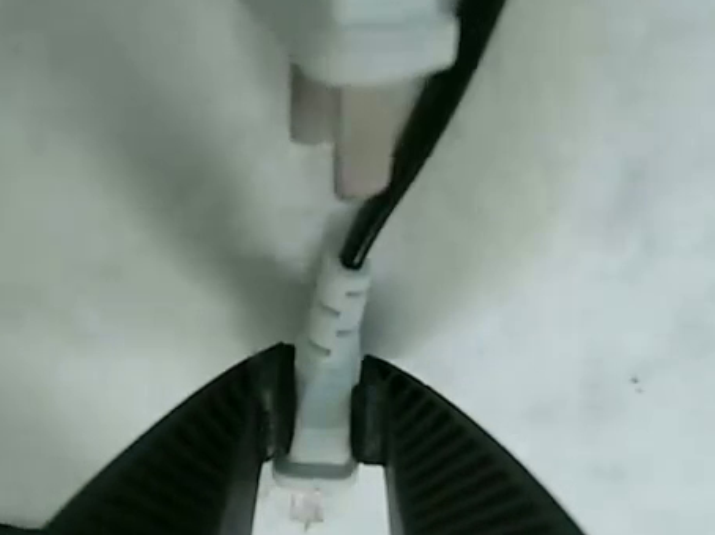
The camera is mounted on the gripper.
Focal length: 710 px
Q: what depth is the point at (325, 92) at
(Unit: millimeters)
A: approximately 81 millimeters
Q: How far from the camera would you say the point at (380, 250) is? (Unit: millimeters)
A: approximately 106 millimeters
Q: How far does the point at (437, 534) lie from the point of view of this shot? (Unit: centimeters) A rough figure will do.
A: approximately 9 centimeters
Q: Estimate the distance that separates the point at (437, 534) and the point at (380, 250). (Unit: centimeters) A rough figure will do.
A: approximately 4 centimeters
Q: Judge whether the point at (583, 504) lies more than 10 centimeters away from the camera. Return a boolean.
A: true
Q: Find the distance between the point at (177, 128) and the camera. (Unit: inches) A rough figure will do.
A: approximately 4 inches
